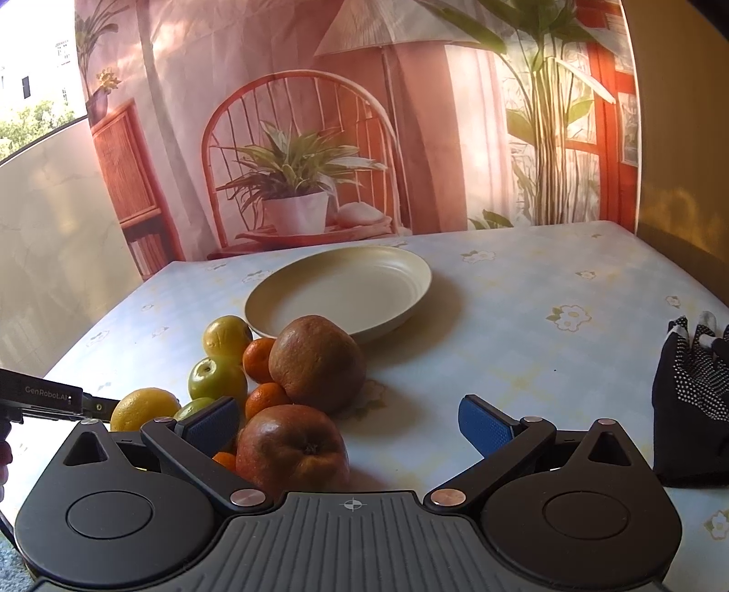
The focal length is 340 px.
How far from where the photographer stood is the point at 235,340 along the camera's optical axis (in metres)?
0.29

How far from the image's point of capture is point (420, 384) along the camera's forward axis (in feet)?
0.80

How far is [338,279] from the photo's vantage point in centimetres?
40.6

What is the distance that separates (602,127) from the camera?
428 mm

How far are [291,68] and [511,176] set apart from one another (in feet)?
1.47

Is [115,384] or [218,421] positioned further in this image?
[115,384]

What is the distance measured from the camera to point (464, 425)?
0.404ft

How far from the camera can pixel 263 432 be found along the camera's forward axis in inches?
5.98

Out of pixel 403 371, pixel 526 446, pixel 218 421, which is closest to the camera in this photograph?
pixel 526 446

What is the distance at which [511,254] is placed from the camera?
1.296ft

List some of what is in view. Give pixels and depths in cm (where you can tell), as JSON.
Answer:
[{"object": "glove", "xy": [688, 392]}, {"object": "table", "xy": [524, 355], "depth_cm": 24.2}, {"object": "plate", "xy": [410, 273], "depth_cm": 36.0}]

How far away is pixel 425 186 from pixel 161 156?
22.61 inches

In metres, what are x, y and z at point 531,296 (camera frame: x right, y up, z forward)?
(0.182, 0.021, 0.307)

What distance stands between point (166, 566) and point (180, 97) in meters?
0.78

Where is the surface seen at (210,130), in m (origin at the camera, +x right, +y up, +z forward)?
(-0.283, 0.382, 0.577)

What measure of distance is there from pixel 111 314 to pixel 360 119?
0.56m

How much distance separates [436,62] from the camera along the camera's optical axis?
44.5 centimetres
